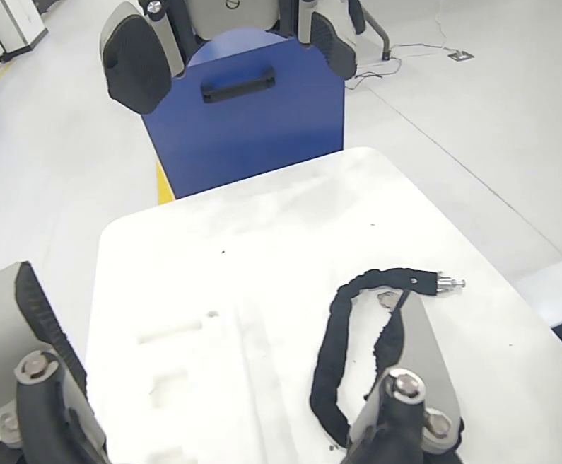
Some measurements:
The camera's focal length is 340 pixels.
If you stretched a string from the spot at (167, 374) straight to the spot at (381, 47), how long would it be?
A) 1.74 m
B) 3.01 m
B
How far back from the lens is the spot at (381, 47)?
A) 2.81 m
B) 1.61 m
A
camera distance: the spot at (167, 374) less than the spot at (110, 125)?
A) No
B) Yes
B
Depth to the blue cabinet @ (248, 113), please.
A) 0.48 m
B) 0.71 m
B
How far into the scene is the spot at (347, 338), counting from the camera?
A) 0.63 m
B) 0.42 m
B
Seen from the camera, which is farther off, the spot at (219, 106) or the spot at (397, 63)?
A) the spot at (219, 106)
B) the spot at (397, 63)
B
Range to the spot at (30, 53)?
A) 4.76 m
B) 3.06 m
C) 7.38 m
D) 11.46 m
A
